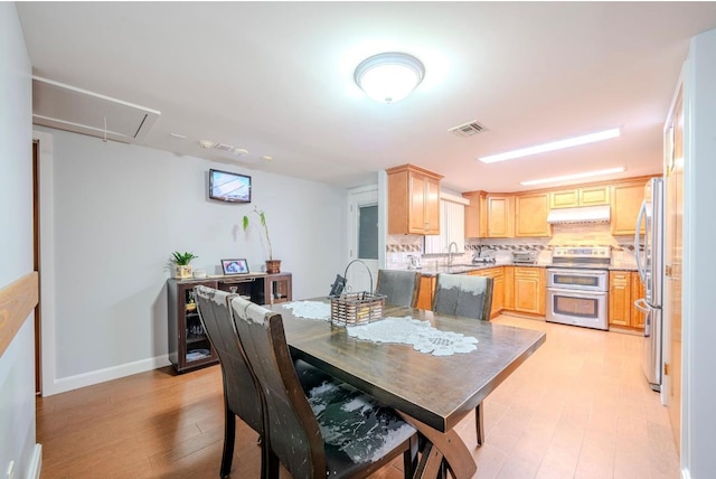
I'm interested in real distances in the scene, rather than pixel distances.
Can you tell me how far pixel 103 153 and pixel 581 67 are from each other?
3.69 m

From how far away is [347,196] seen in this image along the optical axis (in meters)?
4.97

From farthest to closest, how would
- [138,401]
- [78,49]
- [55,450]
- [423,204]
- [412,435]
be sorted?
[423,204]
[138,401]
[55,450]
[78,49]
[412,435]

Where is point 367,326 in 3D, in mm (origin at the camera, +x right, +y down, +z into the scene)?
(55, 498, 1731)

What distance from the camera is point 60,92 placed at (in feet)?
6.20

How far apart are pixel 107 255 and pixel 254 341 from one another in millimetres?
2568

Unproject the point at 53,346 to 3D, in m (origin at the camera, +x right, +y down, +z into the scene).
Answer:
(-2.50, 0.88, 2.47)

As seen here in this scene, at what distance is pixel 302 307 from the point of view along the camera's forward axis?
7.31ft

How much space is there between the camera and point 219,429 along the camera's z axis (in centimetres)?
201

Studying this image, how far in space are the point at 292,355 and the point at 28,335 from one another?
1.45 metres

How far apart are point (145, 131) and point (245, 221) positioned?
1285mm

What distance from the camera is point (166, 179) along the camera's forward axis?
3098mm

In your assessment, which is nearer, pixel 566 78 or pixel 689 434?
pixel 689 434

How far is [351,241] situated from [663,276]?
11.7 feet

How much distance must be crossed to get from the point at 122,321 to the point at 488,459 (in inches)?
125

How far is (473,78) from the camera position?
5.72 feet

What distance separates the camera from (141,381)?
270cm

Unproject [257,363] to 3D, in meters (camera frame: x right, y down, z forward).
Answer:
(-0.37, 0.46, 1.11)

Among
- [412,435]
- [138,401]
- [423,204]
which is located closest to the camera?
[412,435]

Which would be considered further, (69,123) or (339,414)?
(69,123)

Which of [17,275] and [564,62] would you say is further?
[564,62]

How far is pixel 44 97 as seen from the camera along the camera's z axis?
6.40 feet

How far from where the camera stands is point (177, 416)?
2139mm
